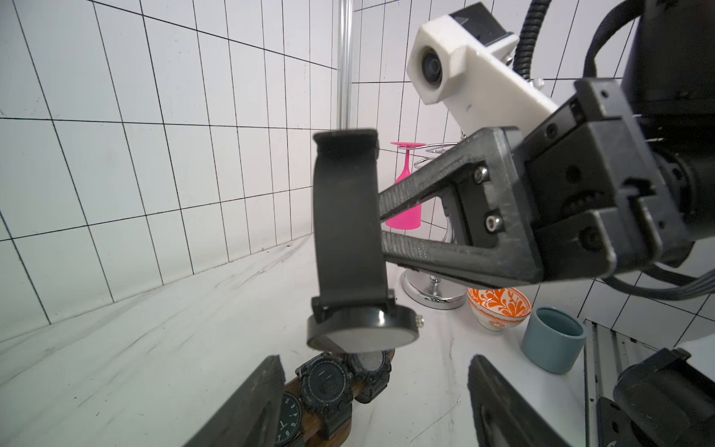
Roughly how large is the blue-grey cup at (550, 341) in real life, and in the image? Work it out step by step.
Physical span ~ 9.4 cm
Opposite edges: (538, 367), (565, 313)
Apparent span = sqrt((565 - 538)**2 + (367 - 313)**2) = 60 px
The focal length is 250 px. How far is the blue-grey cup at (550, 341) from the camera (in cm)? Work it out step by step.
Distance from the camera = focal length * physical span / apparent span = 250 * 9.4 / 60 = 39.2 cm
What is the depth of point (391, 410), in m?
0.320
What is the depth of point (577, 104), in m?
0.094
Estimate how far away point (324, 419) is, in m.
0.233
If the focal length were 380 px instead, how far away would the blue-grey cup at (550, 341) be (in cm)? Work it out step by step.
Distance from the camera = focal length * physical span / apparent span = 380 * 9.4 / 60 = 59.5 cm
